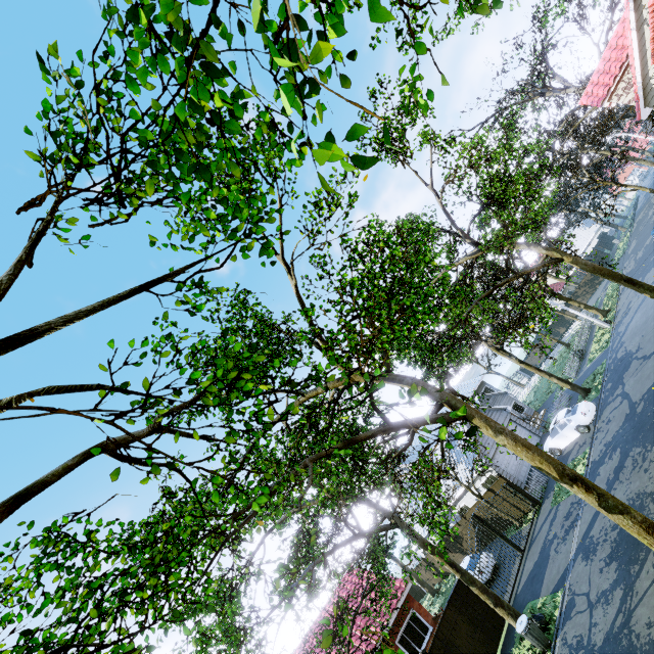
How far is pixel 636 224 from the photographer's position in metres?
48.8

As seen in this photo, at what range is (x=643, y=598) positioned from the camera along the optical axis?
9.16 metres

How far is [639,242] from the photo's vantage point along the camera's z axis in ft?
127

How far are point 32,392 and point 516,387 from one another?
7147 centimetres

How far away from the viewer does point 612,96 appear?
17.3 metres

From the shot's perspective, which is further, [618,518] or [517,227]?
[517,227]

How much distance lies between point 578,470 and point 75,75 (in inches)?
940

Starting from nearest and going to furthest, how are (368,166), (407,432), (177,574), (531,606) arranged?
(368,166), (177,574), (407,432), (531,606)

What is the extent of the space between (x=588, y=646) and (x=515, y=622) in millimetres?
3675

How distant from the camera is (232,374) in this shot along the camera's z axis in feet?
12.9

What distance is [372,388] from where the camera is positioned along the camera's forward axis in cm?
301

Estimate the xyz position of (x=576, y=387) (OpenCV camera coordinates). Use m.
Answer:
(18.12, 4.41, 23.72)

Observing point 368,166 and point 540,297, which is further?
point 540,297

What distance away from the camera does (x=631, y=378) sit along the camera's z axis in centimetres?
1847

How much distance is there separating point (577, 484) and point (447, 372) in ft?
28.5

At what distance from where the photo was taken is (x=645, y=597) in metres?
9.12

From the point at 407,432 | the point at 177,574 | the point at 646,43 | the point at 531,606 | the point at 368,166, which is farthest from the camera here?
the point at 646,43

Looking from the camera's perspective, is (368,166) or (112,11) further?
(112,11)

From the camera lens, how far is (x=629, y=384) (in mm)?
18125

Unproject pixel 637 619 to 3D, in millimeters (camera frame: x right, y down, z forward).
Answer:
(8477, 8002, 8938)

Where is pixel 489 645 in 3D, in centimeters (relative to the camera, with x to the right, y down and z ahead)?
(719, 1404, 1442)

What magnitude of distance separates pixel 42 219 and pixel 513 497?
24.6 metres

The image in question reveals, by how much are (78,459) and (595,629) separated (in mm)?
15089
